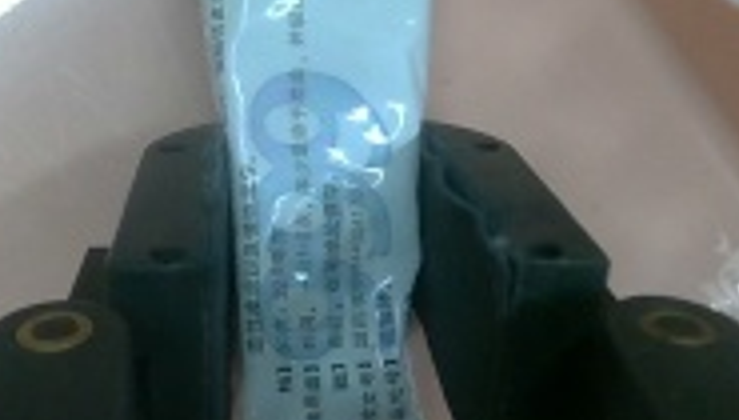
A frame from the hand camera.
As far as I can tell, pixel [713, 366] is 7.4 centimeters from the camera.
Between pixel [573, 150] and the tube @ [329, 178], the greater distance from the camera belongs to pixel [573, 150].
Looking through the camera, pixel [717, 50] is about 10.7 centimeters away.
The scene depth at pixel [713, 322] is 8.1 centimeters.
Pixel [693, 346] sits 7.7 centimeters from the camera.
Seen from the camera, pixel [321, 10] lies at a depth of 9.3 centimeters.
From the viewpoint of this photo, pixel [577, 242] is 8.2 centimeters away.
